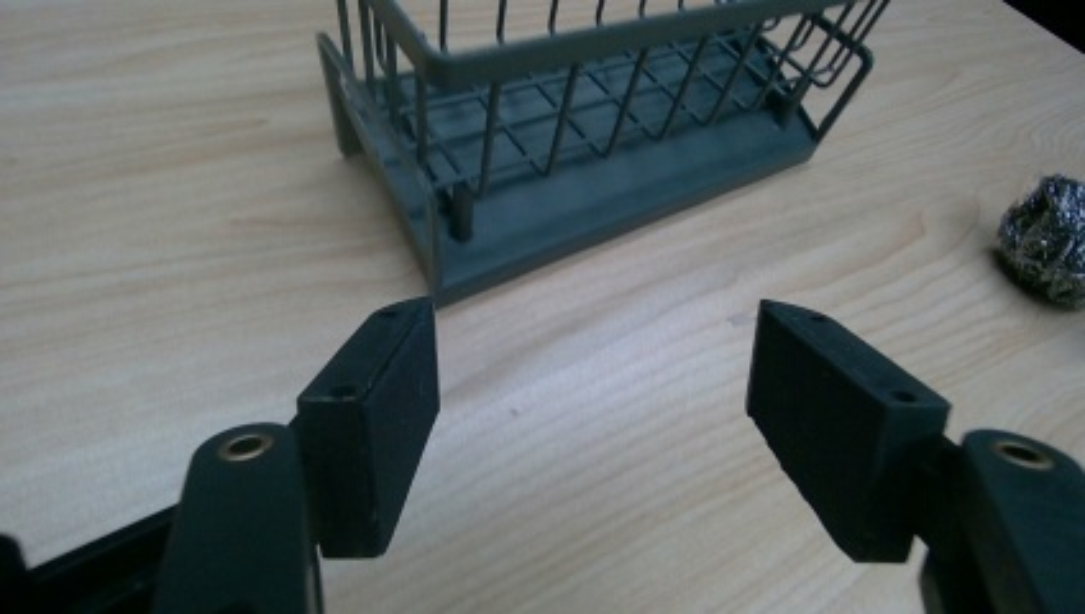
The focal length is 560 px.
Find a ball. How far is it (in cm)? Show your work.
Pixel: (1045, 236)
Endpoints: (1040, 180), (1040, 295)
Size in pixels = 295 - 180 = 115 px
True size ≈ 5.6 cm
Distance from the camera = focal length · true size / size in pixels = 560 · 5.6 / 115 = 27.3 cm
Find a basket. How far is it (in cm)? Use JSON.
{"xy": [589, 131], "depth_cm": 24.0}
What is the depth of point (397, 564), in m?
0.163
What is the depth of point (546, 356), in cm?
21.0
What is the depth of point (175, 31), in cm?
27.6
